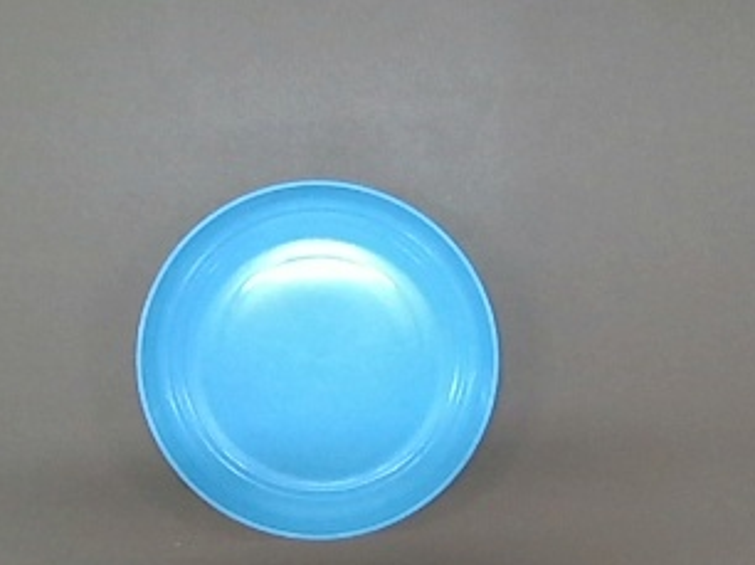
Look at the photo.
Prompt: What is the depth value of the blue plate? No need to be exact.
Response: 54 centimeters

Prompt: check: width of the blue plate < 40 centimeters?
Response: yes

